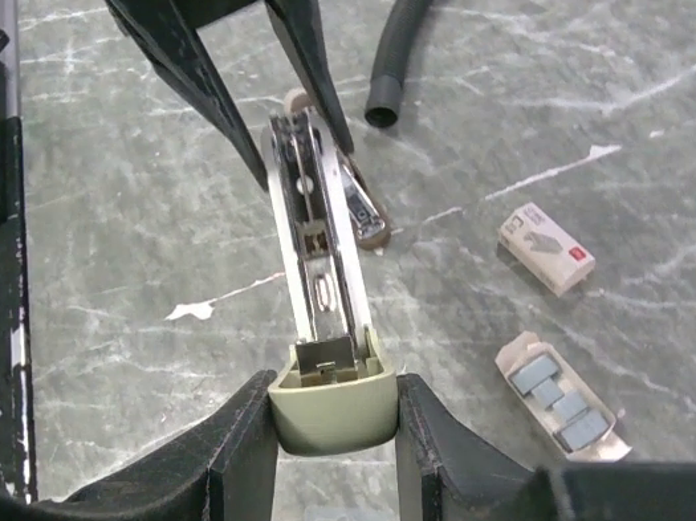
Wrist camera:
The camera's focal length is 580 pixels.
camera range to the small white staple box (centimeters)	33.7
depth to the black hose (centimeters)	41.7
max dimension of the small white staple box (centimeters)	5.7
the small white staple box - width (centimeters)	3.0
